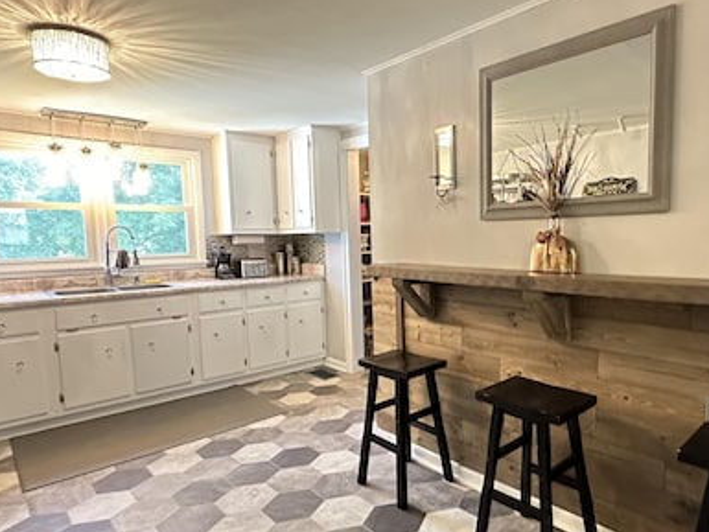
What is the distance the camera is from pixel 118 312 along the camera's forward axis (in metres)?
3.94

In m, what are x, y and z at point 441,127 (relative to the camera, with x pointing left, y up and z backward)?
(-0.47, 0.72, -2.54)

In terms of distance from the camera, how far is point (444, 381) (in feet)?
8.55

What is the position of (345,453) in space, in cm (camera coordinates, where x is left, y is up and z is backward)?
(3, -114, -296)

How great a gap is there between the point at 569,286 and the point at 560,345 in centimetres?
43

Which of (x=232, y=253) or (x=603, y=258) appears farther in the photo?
(x=232, y=253)

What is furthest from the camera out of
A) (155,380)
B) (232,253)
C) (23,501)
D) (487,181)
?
(232,253)

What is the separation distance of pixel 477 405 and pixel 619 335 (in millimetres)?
896

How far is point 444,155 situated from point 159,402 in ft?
10.1

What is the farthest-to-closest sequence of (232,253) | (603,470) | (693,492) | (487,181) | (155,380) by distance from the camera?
(232,253) → (155,380) → (487,181) → (603,470) → (693,492)

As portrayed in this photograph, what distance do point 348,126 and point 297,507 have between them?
3.29 metres

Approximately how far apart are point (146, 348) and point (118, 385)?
315mm

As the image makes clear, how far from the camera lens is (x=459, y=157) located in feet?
8.03

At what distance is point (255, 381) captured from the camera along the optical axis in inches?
181

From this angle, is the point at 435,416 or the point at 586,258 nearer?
the point at 586,258

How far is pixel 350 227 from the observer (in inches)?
181

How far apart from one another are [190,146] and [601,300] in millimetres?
4204

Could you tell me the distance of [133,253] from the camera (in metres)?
4.63

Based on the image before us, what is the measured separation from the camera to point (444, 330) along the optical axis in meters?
2.58

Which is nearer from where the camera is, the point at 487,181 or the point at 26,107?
the point at 487,181

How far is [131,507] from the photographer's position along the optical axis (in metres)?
2.59

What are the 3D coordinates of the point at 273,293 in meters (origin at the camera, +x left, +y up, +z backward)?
(0.69, -0.26, -4.65)

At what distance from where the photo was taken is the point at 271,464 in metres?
2.91
